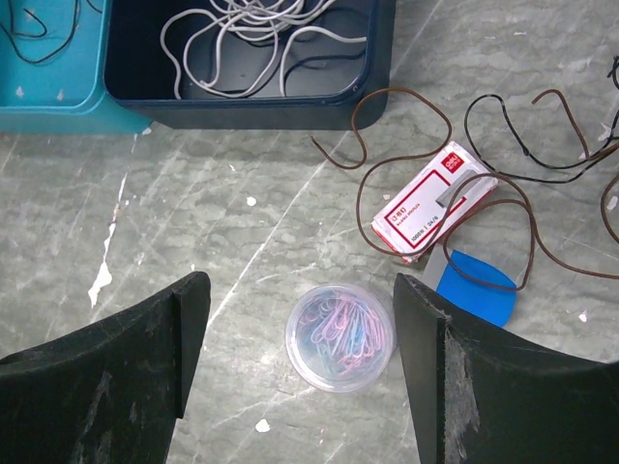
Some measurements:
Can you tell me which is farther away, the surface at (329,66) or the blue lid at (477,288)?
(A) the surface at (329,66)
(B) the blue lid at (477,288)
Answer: A
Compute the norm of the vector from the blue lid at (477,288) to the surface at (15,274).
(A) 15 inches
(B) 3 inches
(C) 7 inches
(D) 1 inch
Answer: A
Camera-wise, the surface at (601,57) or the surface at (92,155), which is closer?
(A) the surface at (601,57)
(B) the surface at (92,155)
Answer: A
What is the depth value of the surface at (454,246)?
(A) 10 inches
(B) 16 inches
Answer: A
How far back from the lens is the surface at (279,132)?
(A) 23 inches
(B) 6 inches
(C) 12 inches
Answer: C
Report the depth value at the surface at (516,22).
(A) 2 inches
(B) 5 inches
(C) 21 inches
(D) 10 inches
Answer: D
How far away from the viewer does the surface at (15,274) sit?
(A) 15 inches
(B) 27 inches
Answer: A
